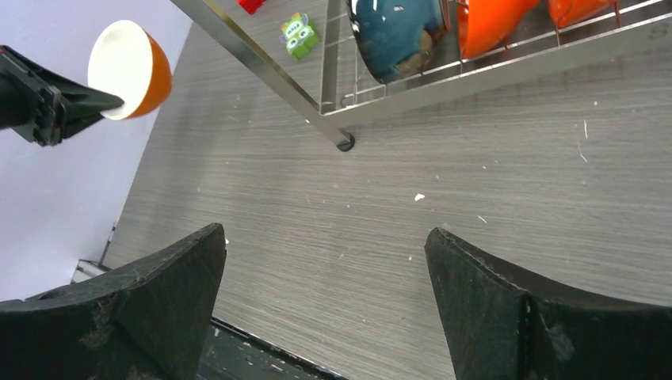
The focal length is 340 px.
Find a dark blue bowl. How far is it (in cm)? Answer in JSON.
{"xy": [398, 25], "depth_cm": 27.3}
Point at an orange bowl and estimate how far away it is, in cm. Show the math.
Position in the image: (129, 66)
Endpoints: (107, 27), (146, 113)
Apparent size = sqrt((146 - 107)**2 + (113 - 27)**2) = 94 px
Real size ~ 11.3 cm
Depth = focal length * real size / apparent size = 340 * 11.3 / 94 = 40.9 cm
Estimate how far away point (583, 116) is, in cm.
29.4
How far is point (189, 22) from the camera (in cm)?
76.0
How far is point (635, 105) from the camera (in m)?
0.277
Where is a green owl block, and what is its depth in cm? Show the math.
Position in the image: (299, 37)
Endpoints: (286, 46), (312, 24)
Apparent size = sqrt((312 - 286)**2 + (46 - 24)**2) = 34 px
Real size ~ 5.1 cm
Depth = focal length * real size / apparent size = 340 * 5.1 / 34 = 51.0 cm
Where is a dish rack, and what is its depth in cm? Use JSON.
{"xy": [640, 25], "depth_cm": 22.4}
